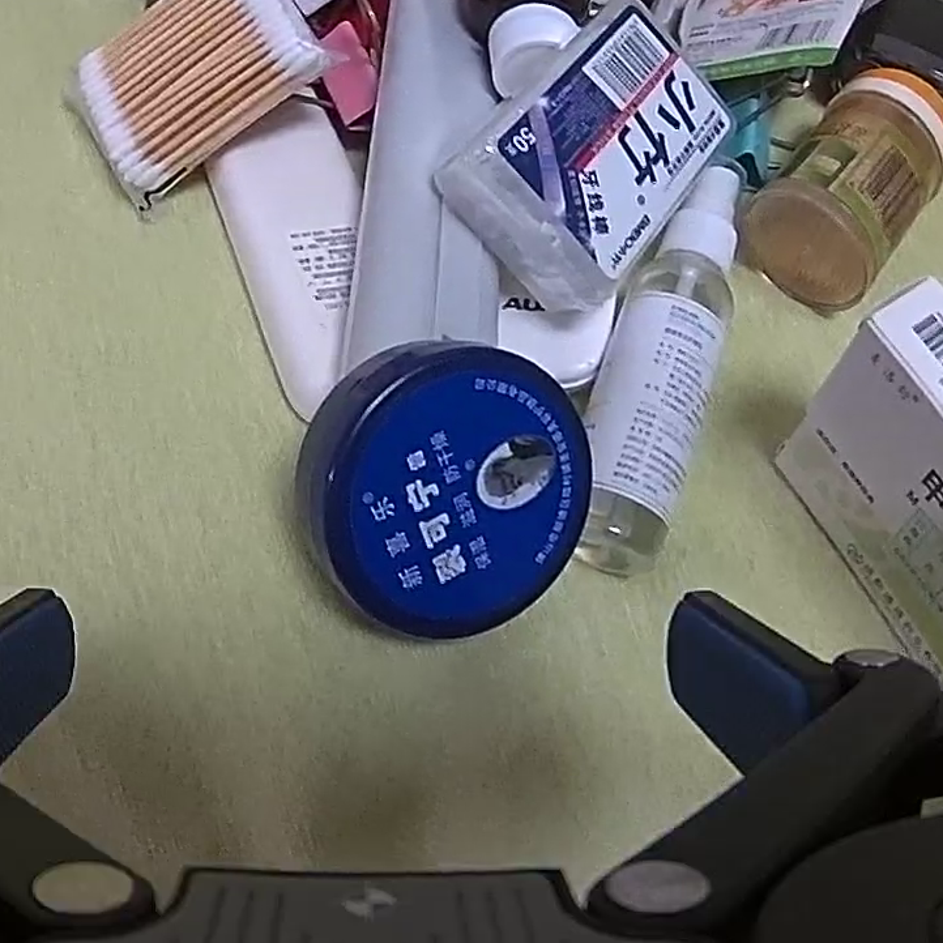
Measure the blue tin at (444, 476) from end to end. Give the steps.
Real size ≈ 6.7 cm
Edge pixels: (444, 341), (444, 640)
Apparent size = 640 − 341 = 299 px
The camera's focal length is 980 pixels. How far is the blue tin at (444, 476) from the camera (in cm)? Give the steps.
Depth = focal length × real size / apparent size = 980 × 6.7 / 299 = 22.0 cm
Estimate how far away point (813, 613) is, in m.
0.231
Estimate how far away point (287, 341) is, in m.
0.267
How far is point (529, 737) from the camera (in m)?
0.215
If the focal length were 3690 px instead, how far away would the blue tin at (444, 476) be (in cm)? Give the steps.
Depth = focal length × real size / apparent size = 3690 × 6.7 / 299 = 82.7 cm
